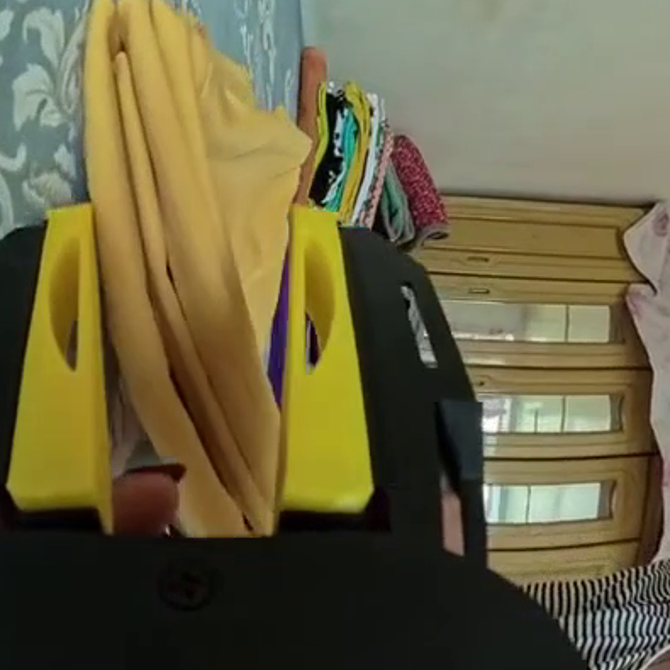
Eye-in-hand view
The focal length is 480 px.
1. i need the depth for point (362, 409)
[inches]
3.3 inches.
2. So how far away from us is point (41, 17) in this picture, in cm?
11.8 centimeters.
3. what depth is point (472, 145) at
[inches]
65.9 inches.
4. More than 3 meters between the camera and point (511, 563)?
No.
